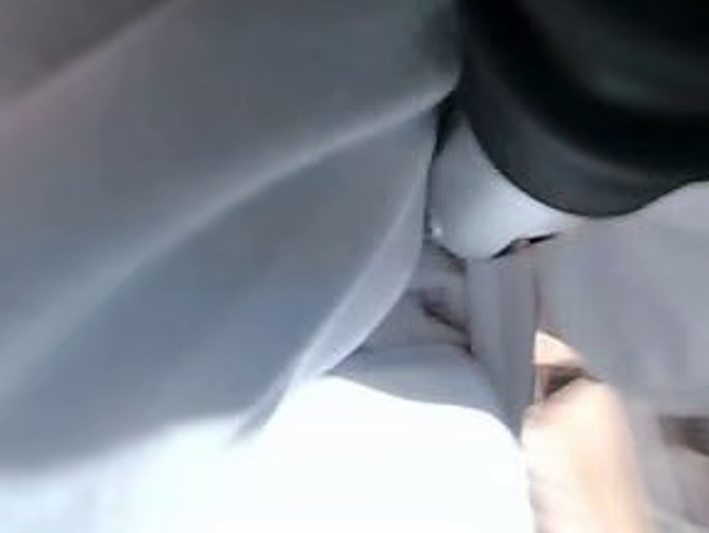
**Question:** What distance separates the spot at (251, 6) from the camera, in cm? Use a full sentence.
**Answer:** The spot at (251, 6) appears at a camera distance of 8.3 cm.

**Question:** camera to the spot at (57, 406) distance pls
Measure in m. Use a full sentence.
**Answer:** The depth of the spot at (57, 406) is 0.089 m.

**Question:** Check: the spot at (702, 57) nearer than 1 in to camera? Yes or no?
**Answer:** No.

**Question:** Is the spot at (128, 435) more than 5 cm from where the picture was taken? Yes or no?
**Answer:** Yes.

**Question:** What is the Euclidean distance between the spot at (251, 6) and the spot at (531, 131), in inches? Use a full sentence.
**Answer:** A straight line from the spot at (251, 6) to the spot at (531, 131) would be 1.3 in long.

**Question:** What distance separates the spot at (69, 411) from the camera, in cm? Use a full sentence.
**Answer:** Seen from the camera, the spot at (69, 411) lies at a depth of 8.9 cm.

